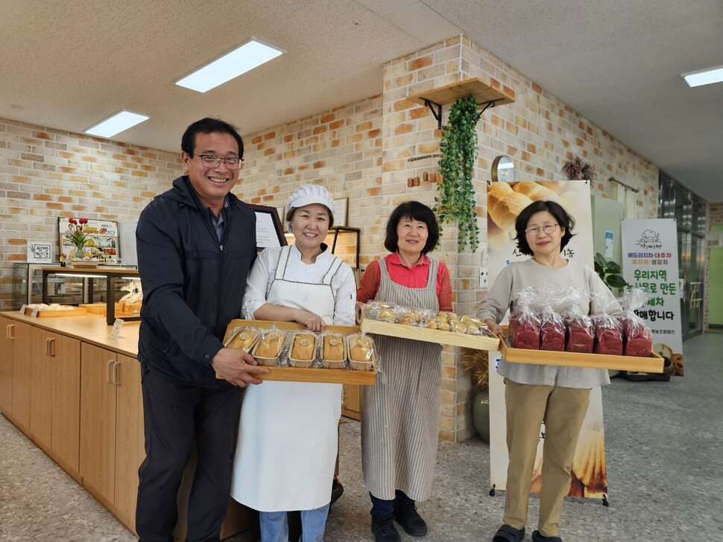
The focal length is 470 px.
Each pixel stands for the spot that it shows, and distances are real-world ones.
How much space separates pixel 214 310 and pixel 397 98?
267 cm

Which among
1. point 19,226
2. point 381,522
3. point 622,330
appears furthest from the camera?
point 19,226

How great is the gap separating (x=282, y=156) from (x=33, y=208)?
304 cm

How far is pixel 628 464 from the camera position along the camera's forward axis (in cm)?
316

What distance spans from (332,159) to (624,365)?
3.88 meters

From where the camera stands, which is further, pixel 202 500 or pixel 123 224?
pixel 123 224

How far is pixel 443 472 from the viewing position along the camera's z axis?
2.96 m

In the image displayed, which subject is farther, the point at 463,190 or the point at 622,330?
the point at 463,190

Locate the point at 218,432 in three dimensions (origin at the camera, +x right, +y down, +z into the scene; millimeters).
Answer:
(-555, 624, 1835)

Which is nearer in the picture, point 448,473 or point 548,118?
point 448,473

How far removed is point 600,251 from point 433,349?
14.1 ft

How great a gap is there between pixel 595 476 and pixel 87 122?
20.1 feet

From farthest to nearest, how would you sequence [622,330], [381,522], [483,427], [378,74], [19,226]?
[19,226] > [378,74] > [483,427] > [381,522] > [622,330]

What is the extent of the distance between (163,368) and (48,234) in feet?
17.0

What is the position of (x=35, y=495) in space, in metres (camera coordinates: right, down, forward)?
(-1.78, 1.23, 2.59)

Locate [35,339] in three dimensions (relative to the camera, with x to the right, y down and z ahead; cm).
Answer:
(-218, 46, 317)

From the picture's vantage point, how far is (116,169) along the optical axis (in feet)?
21.0

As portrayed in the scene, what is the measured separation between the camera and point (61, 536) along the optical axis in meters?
2.20

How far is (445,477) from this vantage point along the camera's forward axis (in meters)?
2.89

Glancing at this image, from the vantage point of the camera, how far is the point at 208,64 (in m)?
3.93

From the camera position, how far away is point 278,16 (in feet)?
10.4

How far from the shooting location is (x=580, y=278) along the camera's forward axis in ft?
6.86

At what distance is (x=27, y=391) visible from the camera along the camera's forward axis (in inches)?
131
